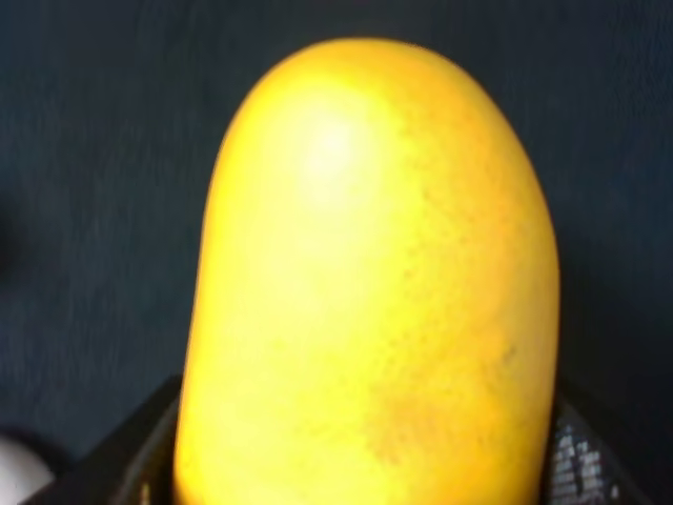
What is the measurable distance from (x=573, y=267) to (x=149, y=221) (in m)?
0.201

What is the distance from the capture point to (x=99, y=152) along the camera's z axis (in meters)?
0.289

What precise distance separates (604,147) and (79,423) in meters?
0.280

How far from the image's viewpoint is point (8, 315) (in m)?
0.300

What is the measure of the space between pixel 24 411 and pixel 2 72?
0.515 ft

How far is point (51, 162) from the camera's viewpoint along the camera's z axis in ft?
0.947

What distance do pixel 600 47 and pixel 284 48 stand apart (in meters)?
0.142

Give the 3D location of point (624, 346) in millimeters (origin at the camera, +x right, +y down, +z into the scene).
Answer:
(140, 46, 317)

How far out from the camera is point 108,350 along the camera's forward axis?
30.6cm

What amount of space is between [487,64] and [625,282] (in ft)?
0.405

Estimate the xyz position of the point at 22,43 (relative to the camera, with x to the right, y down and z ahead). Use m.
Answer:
(-0.136, -0.091, 0.279)

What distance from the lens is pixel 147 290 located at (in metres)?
0.302

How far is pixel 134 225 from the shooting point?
295 mm

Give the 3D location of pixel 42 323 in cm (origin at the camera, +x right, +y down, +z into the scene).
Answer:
(-13.8, 3.3, 30.2)

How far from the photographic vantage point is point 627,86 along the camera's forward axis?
11.56 inches

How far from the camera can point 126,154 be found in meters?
0.289

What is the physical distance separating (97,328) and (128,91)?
11.1 centimetres

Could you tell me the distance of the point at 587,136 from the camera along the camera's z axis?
0.297 metres
